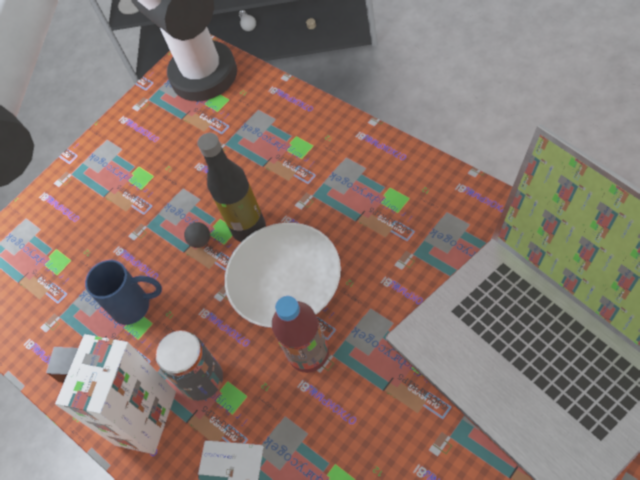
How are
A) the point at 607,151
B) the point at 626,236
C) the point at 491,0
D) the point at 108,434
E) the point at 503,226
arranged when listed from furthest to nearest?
the point at 491,0, the point at 607,151, the point at 503,226, the point at 108,434, the point at 626,236

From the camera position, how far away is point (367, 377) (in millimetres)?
1076

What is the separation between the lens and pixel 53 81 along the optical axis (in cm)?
263.9

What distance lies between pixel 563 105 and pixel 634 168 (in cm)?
29.0

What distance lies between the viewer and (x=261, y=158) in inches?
51.55

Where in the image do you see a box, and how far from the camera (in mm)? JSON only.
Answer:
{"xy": [117, 394], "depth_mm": 945}

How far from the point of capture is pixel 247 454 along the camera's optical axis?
3.435ft

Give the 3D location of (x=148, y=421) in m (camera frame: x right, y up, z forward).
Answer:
(-0.237, -0.250, 1.038)

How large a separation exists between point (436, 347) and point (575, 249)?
0.234 metres

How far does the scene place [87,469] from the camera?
6.231ft

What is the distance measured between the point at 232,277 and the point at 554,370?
49.0cm

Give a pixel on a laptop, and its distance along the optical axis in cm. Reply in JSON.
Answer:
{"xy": [545, 321], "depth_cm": 106.1}

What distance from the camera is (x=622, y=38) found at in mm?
2318

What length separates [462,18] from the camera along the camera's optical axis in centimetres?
247.1

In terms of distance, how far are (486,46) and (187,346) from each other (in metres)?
1.722

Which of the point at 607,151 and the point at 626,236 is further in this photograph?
the point at 607,151

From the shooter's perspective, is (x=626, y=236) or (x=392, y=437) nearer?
(x=626, y=236)

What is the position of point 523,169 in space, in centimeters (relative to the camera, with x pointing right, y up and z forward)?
(28.2, 9.8, 104.3)

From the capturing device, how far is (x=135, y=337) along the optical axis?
1.171 meters
